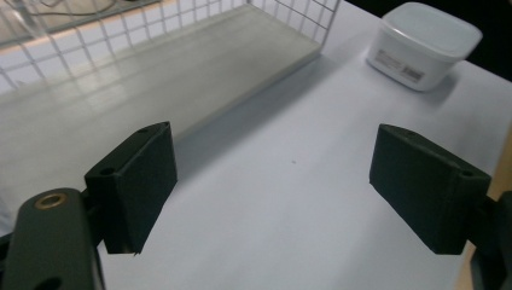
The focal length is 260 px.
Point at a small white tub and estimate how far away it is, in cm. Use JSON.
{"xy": [424, 45], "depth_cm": 32.3}
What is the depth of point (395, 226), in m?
0.240
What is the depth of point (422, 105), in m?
0.353
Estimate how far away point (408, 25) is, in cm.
34.7
